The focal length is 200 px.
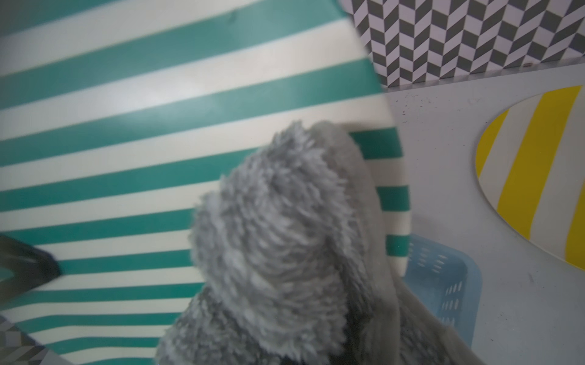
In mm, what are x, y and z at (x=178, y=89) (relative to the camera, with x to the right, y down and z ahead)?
(-44, -33, 74)

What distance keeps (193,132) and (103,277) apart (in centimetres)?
11.0

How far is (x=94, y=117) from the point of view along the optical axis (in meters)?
0.081

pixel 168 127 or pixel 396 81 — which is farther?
pixel 396 81

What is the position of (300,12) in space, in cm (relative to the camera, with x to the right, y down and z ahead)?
(0.0, -4.9, 6.1)

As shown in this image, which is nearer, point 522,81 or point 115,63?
point 115,63

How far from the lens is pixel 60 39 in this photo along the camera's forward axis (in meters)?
0.071

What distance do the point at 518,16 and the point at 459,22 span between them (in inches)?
2.79

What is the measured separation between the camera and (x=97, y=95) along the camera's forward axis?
0.078m

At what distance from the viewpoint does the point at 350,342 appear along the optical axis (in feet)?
0.229

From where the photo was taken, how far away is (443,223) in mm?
273

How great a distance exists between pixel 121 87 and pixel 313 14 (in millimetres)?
73

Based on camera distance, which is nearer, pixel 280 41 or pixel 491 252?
pixel 280 41

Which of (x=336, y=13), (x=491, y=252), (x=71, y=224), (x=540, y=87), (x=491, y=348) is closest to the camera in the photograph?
(x=336, y=13)

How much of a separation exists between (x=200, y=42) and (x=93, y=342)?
0.197m

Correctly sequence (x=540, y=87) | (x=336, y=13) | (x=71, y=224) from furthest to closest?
(x=540, y=87), (x=71, y=224), (x=336, y=13)

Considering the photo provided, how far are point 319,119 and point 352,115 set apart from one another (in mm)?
11

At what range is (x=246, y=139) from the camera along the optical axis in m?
0.077

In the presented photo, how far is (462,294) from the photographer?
0.195 metres

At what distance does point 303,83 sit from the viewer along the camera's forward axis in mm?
68

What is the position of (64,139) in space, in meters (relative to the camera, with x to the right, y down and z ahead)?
(-0.101, -0.019, 0.087)

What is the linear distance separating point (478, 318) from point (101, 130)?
0.342 m

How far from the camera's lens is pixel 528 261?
0.745 ft
